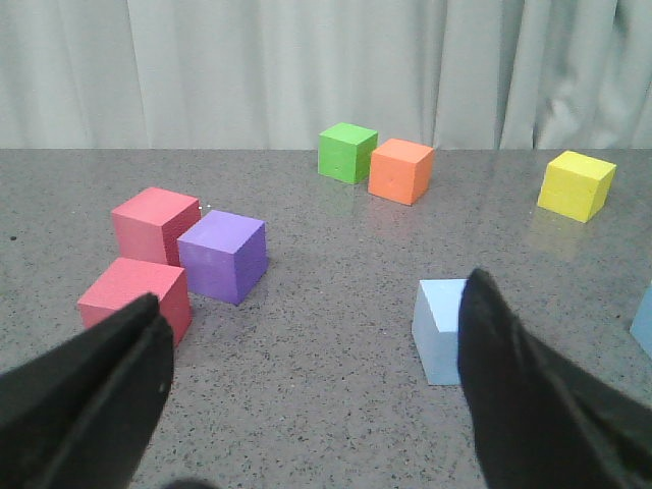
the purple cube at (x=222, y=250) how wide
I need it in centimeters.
about 9.1 centimeters
